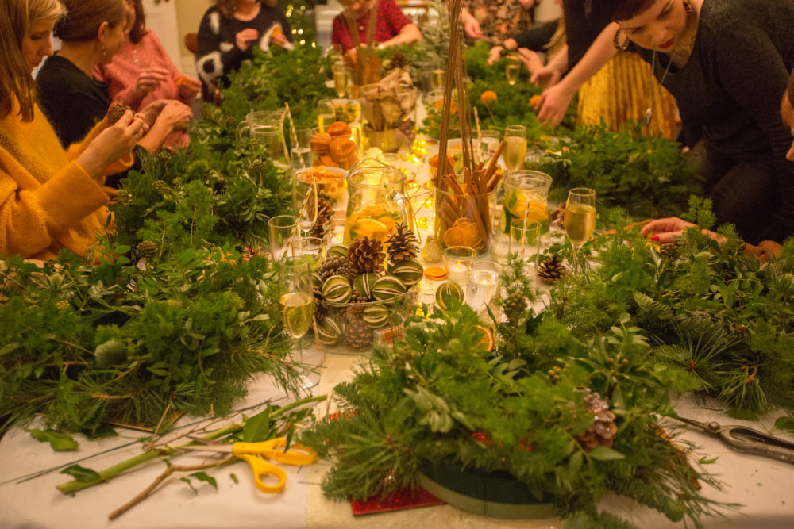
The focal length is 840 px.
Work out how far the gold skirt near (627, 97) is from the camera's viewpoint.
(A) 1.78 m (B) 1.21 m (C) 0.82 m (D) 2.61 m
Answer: (D)
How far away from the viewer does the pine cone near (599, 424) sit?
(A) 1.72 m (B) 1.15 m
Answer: (B)
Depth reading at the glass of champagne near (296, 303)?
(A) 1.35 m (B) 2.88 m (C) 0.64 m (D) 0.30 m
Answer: (A)
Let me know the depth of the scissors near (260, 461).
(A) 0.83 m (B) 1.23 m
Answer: (B)
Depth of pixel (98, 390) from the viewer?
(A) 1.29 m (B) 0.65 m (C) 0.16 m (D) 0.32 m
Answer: (A)
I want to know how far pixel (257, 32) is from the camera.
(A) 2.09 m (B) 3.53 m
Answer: (B)
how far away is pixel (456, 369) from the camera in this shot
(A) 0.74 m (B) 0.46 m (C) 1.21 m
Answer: (C)
